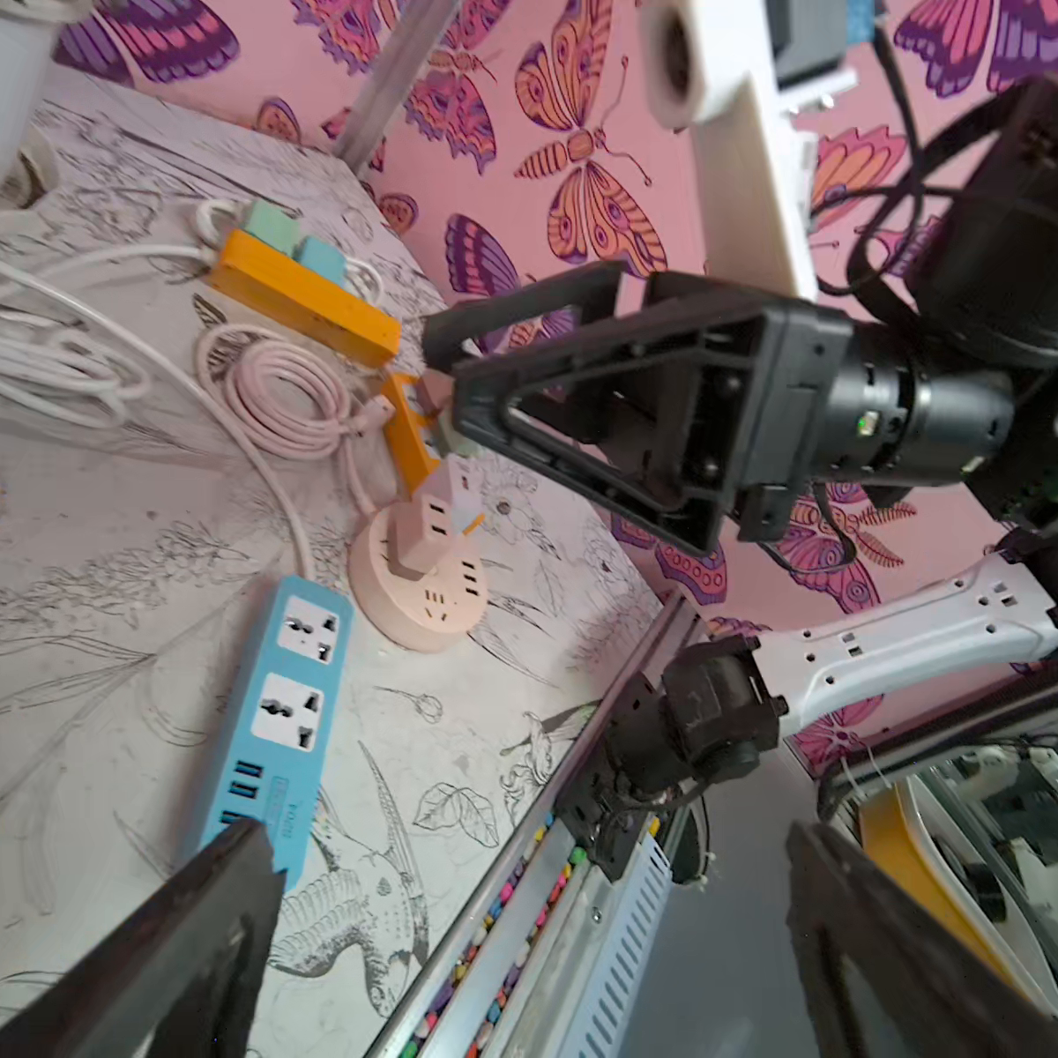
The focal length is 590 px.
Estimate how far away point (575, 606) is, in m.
0.594
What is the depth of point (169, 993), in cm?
7.6
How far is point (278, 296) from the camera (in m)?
0.482
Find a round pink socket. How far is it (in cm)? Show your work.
Location: (419, 605)
Opposite edges: (349, 553), (484, 613)
Size in pixels = sqrt((484 - 349)**2 + (613 - 553)**2) = 148 px
Physical size ~ 10.7 cm
Distance = focal length * physical size / size in pixels = 590 * 10.7 / 148 = 42.7 cm
